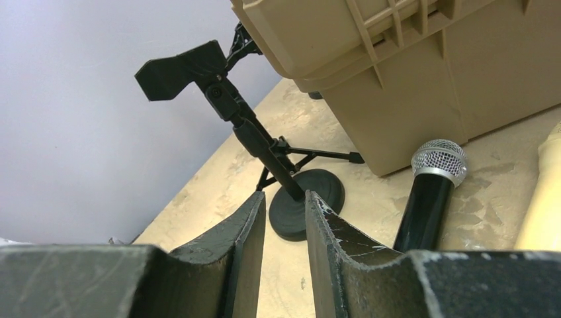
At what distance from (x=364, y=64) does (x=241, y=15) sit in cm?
9.8

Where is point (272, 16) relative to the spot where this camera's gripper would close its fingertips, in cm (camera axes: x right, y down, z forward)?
(-0.6, -11.1, 1.8)

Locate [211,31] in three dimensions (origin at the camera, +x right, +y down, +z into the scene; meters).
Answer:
(-0.188, -0.331, 0.721)

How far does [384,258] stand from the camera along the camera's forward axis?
0.225 feet

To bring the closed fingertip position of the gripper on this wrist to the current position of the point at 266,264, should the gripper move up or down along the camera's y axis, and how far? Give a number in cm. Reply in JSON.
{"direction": "down", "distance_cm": 10.0}

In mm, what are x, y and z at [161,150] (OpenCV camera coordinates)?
(-296, -31, 683)

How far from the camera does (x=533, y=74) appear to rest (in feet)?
0.842

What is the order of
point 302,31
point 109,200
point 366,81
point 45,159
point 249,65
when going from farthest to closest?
point 249,65 → point 109,200 → point 45,159 → point 366,81 → point 302,31

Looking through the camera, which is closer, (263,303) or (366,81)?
(366,81)

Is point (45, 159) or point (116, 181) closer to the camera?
point (45, 159)

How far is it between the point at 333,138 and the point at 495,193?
0.807 ft

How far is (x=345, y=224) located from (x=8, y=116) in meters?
0.674

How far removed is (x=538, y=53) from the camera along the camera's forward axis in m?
0.243

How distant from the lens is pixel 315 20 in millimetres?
168

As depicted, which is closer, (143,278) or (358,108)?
(143,278)

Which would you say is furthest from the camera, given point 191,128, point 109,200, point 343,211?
point 191,128

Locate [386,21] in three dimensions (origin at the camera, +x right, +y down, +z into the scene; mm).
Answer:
(60, -84, 171)

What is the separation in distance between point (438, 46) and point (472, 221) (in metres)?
0.156

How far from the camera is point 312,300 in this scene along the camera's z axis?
0.951 ft

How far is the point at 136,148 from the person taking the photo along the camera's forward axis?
0.649 meters

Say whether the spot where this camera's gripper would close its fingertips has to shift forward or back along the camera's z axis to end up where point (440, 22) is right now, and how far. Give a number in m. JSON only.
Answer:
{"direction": "forward", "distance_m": 0.047}

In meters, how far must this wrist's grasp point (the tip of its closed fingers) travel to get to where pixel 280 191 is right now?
0.265

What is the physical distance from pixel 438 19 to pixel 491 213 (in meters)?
0.173

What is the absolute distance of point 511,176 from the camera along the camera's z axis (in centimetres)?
26.4

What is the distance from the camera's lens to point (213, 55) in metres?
0.272

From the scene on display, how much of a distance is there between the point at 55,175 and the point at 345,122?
0.591 m

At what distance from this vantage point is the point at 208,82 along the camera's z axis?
287 millimetres
